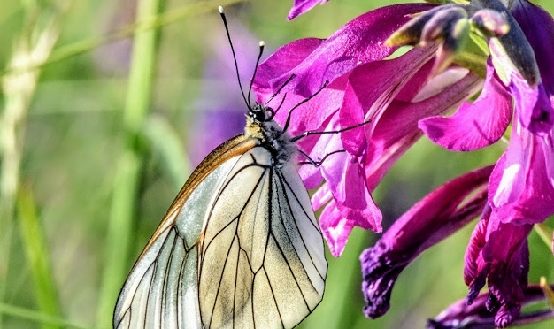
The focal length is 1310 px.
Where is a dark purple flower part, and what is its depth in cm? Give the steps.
Position in the image: (420, 235)
Endpoints: (362, 290), (491, 166)
Apparent size = √((491 − 362)² + (290 − 166)²) = 179 px
True size ≈ 2.8 cm
Depth = focal length × true size / apparent size = 1310 × 2.8 / 179 = 20.5 cm
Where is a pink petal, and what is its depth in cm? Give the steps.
Position in the image: (473, 119)
Endpoints: (436, 143), (509, 95)
Apparent size = √((509 − 436)² + (143 − 95)²) = 87 px
True size ≈ 1.2 cm
Depth = focal length × true size / apparent size = 1310 × 1.2 / 87 = 18.1 cm
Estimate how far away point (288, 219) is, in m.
0.23
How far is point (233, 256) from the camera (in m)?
0.24
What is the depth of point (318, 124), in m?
0.20
